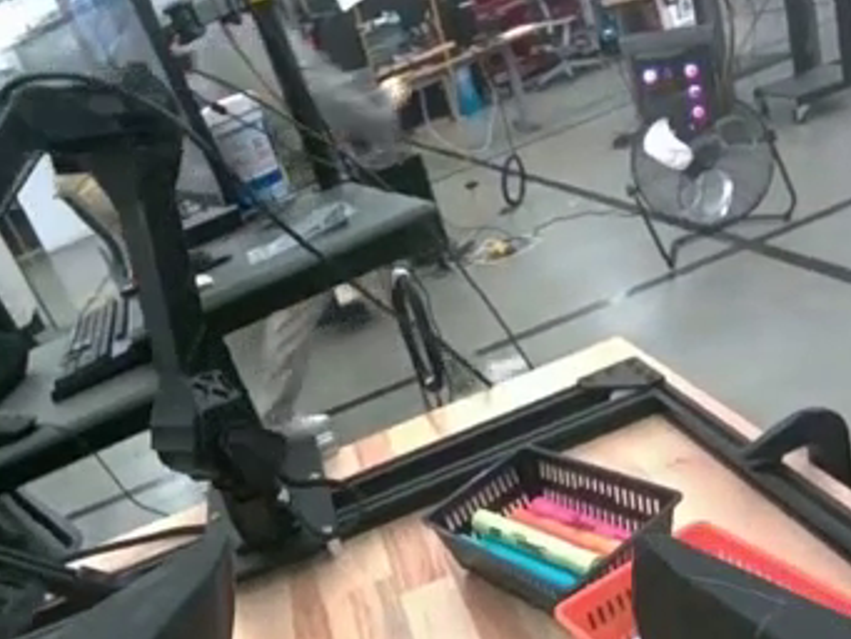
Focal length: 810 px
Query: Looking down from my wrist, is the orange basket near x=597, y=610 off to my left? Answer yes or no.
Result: no
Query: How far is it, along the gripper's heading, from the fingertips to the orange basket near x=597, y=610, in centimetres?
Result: ~30.9 cm
